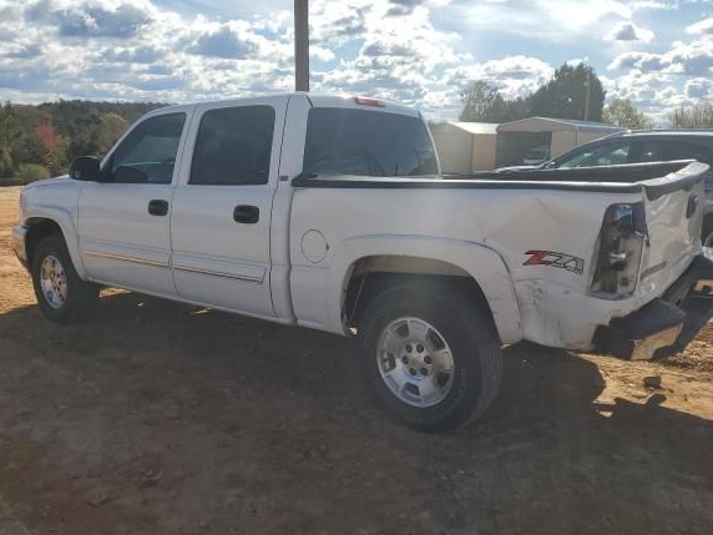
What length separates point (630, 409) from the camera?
403 centimetres

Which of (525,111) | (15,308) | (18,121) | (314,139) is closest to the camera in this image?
(314,139)

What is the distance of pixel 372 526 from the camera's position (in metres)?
2.88

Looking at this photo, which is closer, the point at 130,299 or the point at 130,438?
the point at 130,438

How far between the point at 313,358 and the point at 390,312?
58.6 inches

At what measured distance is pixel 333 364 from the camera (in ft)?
16.0

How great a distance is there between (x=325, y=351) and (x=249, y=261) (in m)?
1.26

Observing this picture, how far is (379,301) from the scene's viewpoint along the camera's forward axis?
3767 millimetres

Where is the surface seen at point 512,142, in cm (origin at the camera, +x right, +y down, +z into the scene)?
(971, -774, 4098)

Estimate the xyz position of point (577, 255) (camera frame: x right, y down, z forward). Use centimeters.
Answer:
(102, -6, 305)

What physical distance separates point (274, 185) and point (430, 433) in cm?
175

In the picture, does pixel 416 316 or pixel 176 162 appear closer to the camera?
pixel 416 316

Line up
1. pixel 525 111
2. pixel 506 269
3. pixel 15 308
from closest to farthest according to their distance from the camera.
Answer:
pixel 506 269 → pixel 15 308 → pixel 525 111

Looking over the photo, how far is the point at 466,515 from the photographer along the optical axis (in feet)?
9.64

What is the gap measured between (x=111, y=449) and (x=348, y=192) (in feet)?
6.26

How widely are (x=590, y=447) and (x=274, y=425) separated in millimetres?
1760

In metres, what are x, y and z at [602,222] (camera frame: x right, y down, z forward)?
(1.11, -0.20, 2.99)

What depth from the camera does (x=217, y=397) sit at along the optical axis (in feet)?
14.2

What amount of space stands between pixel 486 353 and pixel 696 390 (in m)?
1.81

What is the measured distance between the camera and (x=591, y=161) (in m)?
7.80

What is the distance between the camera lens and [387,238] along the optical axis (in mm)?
3554

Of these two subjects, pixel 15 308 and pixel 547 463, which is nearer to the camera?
pixel 547 463

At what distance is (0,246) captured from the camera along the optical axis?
1021 centimetres
